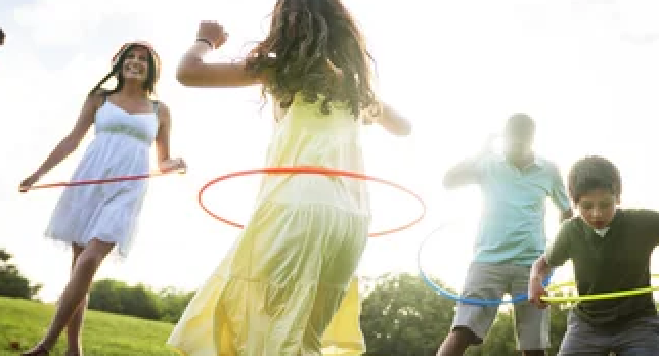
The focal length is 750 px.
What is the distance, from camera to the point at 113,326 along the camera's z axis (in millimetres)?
13941

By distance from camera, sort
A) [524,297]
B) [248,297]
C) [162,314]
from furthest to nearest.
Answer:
[162,314] > [524,297] > [248,297]

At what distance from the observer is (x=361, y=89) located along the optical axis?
11.1 feet

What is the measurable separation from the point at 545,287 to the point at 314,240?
2533 mm

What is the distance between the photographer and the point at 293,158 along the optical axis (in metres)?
3.27

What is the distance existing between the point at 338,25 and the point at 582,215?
2192mm

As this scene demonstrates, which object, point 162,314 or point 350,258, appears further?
point 162,314

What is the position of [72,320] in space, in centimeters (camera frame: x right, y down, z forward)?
(-217, 120, 622)

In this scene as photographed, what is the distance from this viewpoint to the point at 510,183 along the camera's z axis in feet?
20.9

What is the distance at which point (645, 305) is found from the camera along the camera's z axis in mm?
4593

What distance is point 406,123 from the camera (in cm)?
371

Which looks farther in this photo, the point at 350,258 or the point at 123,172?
the point at 123,172

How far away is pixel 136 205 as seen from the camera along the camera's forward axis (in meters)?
6.47

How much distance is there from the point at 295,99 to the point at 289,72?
151 mm

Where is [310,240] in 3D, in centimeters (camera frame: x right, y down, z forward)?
(-8, 26, 308)

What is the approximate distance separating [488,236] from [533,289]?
1794 millimetres

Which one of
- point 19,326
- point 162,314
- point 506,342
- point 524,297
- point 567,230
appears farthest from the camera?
point 162,314

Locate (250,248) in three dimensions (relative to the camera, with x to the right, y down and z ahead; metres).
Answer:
(-0.33, 0.30, 3.13)

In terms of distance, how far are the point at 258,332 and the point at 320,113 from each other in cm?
99

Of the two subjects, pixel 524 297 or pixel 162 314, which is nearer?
pixel 524 297

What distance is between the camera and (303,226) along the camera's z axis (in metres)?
3.08

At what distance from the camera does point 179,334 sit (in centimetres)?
312

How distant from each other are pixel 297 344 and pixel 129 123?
411 cm
